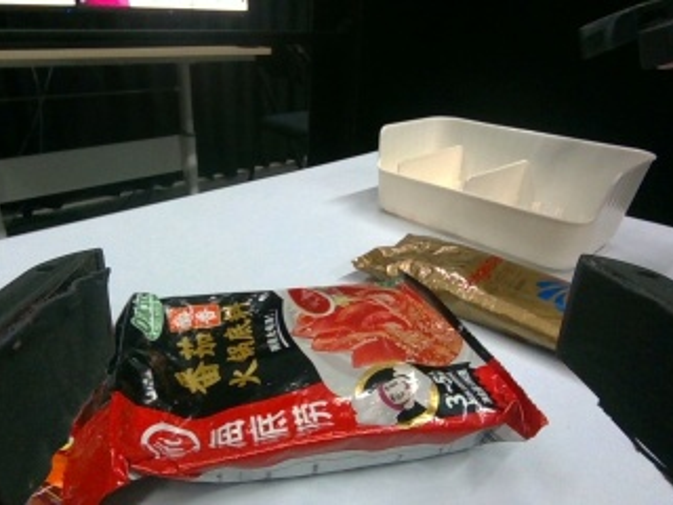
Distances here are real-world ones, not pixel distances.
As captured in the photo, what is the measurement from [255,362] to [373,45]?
1.46 meters

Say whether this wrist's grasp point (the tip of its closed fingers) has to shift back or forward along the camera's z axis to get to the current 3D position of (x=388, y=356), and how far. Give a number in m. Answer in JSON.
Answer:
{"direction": "forward", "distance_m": 0.126}

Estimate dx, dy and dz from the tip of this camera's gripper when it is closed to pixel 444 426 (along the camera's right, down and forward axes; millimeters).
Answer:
(49, 70, 96)

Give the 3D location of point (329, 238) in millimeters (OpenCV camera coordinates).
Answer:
(-9, -14, 462)

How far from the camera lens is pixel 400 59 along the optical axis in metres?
1.43

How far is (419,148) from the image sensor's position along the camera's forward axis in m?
0.56

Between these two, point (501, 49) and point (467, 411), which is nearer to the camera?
point (467, 411)

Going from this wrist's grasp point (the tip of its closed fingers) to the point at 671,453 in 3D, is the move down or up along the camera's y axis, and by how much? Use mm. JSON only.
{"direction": "down", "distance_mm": 23}

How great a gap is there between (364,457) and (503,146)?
0.43m

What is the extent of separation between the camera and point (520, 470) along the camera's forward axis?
9.14 inches

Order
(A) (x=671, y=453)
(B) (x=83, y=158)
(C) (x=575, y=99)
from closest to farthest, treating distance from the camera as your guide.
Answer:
(A) (x=671, y=453) → (C) (x=575, y=99) → (B) (x=83, y=158)

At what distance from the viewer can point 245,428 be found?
0.21 m

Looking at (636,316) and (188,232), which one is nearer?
(636,316)

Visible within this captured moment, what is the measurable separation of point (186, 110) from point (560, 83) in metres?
1.38

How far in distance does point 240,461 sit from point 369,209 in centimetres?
38.4

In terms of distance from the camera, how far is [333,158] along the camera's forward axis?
1.66 meters

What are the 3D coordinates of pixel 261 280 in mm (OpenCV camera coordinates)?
(-63, 24, 376)

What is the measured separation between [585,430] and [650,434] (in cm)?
21.1

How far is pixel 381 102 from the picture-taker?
4.967 feet

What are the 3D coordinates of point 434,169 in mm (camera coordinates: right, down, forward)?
(110, -95, 535)

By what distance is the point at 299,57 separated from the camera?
1796 millimetres

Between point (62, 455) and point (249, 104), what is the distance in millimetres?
2621

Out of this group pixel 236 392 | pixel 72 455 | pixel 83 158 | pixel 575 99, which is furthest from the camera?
pixel 83 158

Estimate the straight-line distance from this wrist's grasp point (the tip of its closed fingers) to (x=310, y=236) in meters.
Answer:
0.35

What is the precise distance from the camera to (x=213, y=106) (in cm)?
246.6

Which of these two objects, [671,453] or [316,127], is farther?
[316,127]

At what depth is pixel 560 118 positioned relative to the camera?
1014 millimetres
